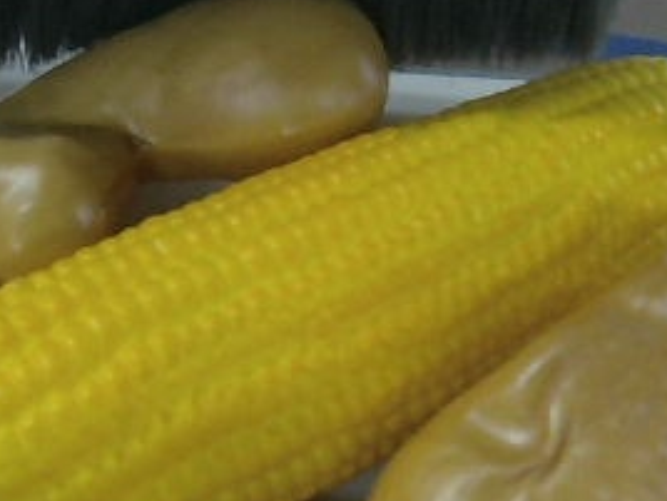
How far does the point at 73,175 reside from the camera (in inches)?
7.36

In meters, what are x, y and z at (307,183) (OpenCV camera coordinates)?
(-0.004, -0.010, 0.181)

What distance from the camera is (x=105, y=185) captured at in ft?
0.624

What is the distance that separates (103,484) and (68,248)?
0.045m

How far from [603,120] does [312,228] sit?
57 millimetres

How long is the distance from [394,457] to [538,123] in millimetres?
62

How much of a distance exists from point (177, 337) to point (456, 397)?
42 mm

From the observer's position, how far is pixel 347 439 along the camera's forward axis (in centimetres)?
17.3

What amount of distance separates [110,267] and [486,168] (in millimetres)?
61

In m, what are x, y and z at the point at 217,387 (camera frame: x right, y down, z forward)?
(-0.016, 0.019, 0.161)

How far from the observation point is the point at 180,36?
0.657 feet

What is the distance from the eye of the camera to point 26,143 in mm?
190

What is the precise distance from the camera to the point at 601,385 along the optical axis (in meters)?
0.163

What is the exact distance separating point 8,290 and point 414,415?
0.063m

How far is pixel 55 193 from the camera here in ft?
0.607

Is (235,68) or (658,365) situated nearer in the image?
(658,365)

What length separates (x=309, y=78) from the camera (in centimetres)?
19.6

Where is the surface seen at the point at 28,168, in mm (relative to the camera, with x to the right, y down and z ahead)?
(-50, -14, 186)

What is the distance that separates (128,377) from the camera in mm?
158
